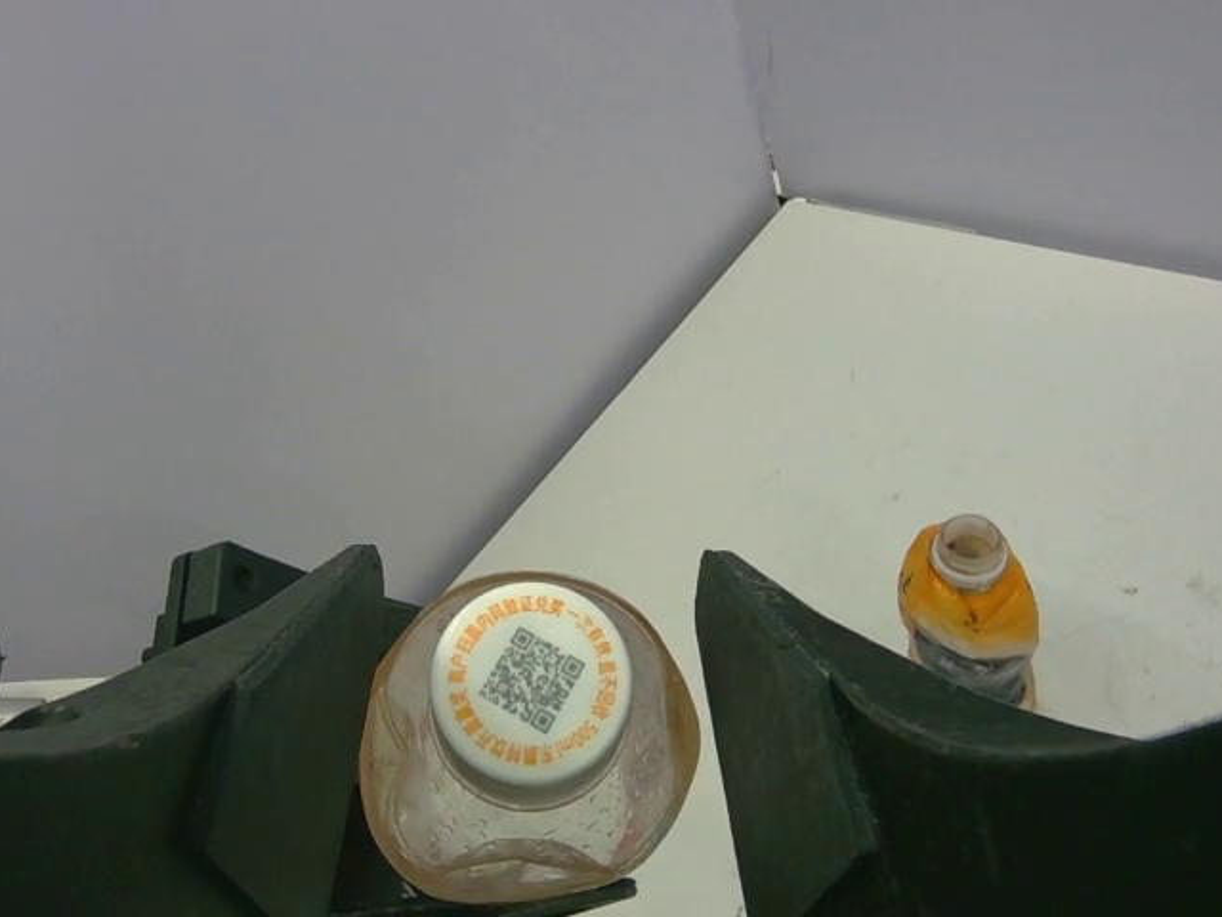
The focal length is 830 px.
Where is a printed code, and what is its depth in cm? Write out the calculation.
Location: (533, 677)
Opposite edges: (513, 713), (551, 645)
Span in pixels = √((551 - 513)² + (713 - 645)²) = 78 px
Physical span ≈ 1.1 cm
Distance = focal length · physical span / span in pixels = 830 · 1.1 / 78 = 11.7 cm
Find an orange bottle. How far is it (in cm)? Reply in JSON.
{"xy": [967, 602], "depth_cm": 37.7}
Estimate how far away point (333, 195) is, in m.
0.56
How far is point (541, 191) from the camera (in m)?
0.67
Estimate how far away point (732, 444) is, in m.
0.72
